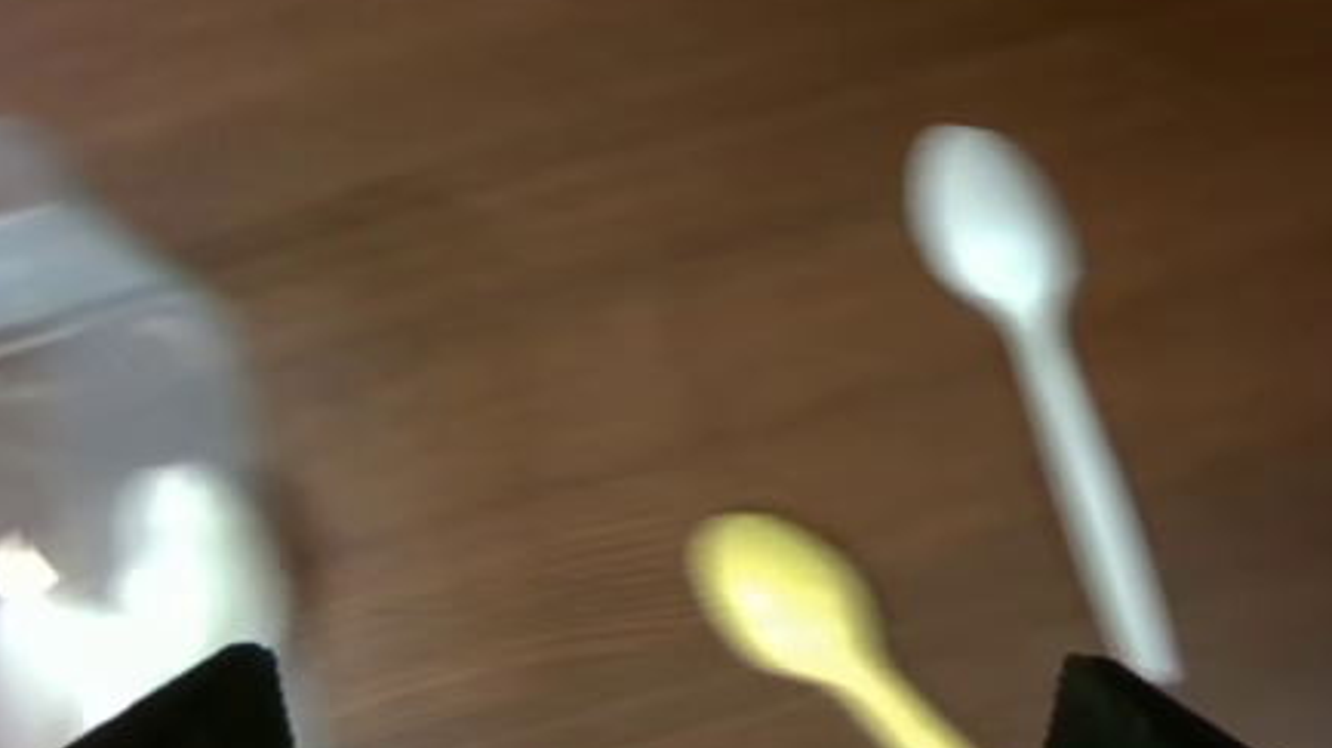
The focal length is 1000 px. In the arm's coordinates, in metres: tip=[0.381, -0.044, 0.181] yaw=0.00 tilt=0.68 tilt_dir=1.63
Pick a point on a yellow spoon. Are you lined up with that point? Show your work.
Yellow spoon: at (785, 598)
Going straight down, the gripper lands at: (697, 627)
Error right in the picture: about 0.025 m
Error up in the picture: about 0.008 m
Picture right, in the arm's axes = (cos(yaw), sin(yaw)) = (cos(0.00), sin(0.00)) = (1.000, 0.000)
Picture up, in the arm's axes = (-sin(yaw), cos(yaw)) = (0.000, 1.000)
Move = error right * picture right + error up * picture up = 0.025 * (1.000, 0.000) + 0.008 * (0.000, 1.000) = (0.025, 0.008) m
Goal = tip + move = (0.381, -0.044) + (0.025, 0.008) = (0.406, -0.036) m
Length of the move = sqrt(0.025^2 + 0.008^2) = 0.026 m
Lined up (within 0.02 m)? 0.026 >= 0.02, so no
